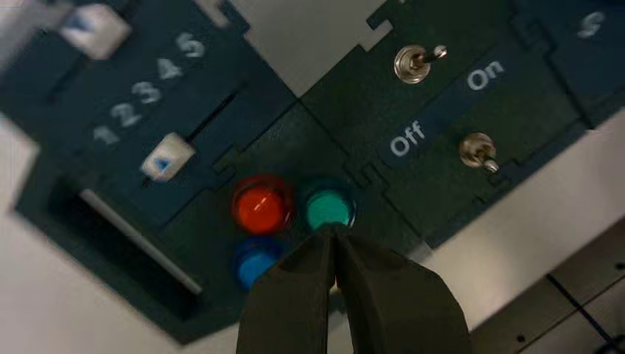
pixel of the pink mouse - Pink mouse not visible
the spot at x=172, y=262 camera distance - 17.2 centimeters
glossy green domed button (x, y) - x=328, y=210
